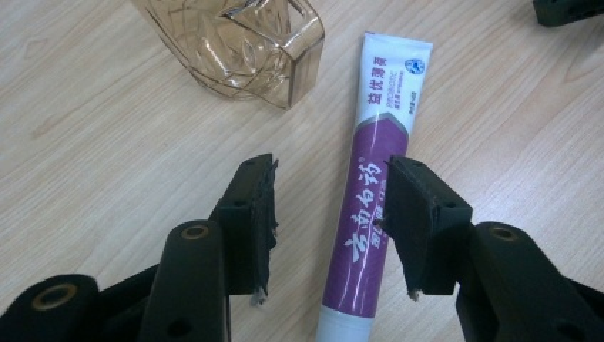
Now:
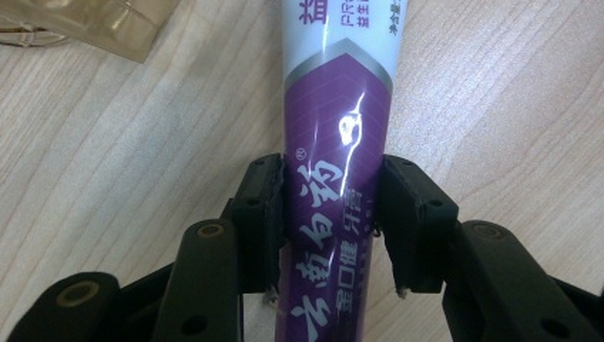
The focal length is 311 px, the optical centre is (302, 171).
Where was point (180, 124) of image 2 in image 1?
[291, 146]
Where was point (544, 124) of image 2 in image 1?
[496, 178]
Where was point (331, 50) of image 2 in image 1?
[380, 116]
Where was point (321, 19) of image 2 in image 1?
[377, 102]
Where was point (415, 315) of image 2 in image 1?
hidden
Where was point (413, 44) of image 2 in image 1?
[421, 125]
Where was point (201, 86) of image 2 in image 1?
[307, 129]
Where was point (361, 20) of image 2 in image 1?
[396, 106]
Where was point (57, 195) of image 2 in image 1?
[212, 173]
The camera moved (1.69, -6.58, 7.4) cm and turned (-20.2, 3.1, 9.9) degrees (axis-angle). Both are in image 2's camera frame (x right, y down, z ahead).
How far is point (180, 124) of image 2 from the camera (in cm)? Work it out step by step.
Same point in image 1: (291, 146)
Lens distortion: small
Without the rotation = (291, 146) rotated by (20.2, -3.1, -9.9) degrees = (257, 32)
Shift in y = 32 - 124 = -92 px
Pixels from centre = 32 - 171 = -139 px
Depth = (focal length * move down - pixels from centre * move ahead) / shift = (311 * (-6.58) - (-139) * 7.4) / (-92) = (-2046.38 - (-1028.6)) / (-92) = -1017.78 / (-92) = 11.1 cm
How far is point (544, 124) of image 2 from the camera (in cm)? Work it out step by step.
Same point in image 1: (496, 178)
Lens distortion: small
Without the rotation = (496, 178) rotated by (20.2, -3.1, -9.9) degrees = (475, 32)
Shift in y = 32 - 124 = -92 px
Pixels from centre = 32 - 171 = -139 px
Depth = (focal length * move down - pixels from centre * move ahead) / shift = (311 * (-6.58) - (-139) * 7.4) / (-92) = (-2046.38 - (-1028.6)) / (-92) = -1017.78 / (-92) = 11.1 cm
